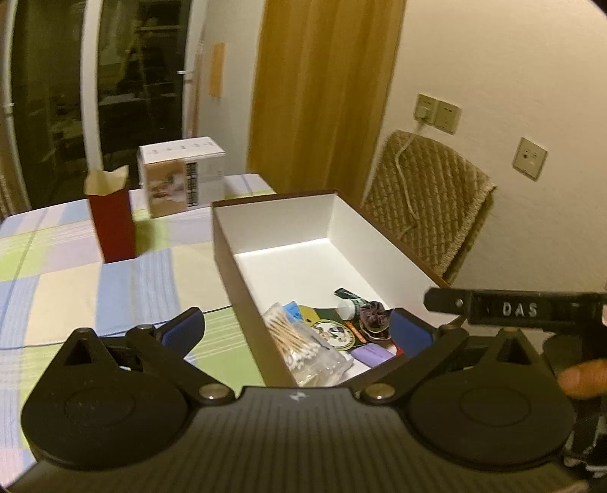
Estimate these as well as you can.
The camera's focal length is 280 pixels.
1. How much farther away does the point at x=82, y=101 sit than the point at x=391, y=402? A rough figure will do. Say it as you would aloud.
One thousand forty-nine millimetres.
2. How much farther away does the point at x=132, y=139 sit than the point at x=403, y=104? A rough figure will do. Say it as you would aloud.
Six hundred sixty-seven millimetres.
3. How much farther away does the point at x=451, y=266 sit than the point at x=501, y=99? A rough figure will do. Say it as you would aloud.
Two hundred sixty-seven millimetres.
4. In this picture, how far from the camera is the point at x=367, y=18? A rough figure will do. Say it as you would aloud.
Six hundred eighty-three millimetres.
